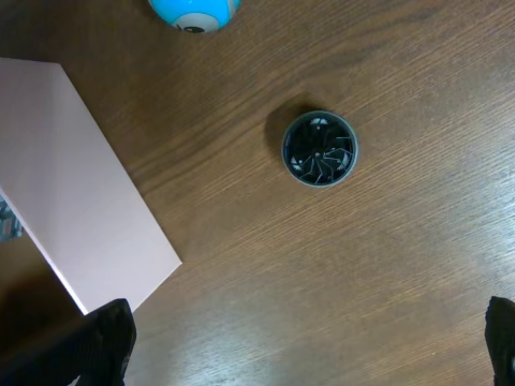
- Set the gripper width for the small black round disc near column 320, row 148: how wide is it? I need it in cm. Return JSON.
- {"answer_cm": 5.1}
